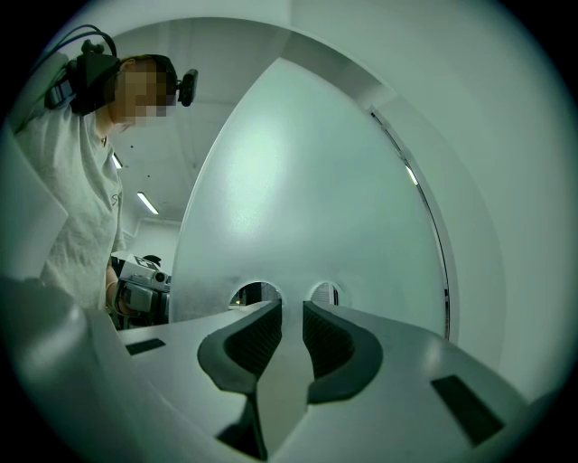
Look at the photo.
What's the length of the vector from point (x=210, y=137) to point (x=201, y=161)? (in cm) roughly 66.8 cm
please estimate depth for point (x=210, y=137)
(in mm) I'd say 2020 mm.
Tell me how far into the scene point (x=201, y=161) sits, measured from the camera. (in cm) Estimated at 246.6 cm.
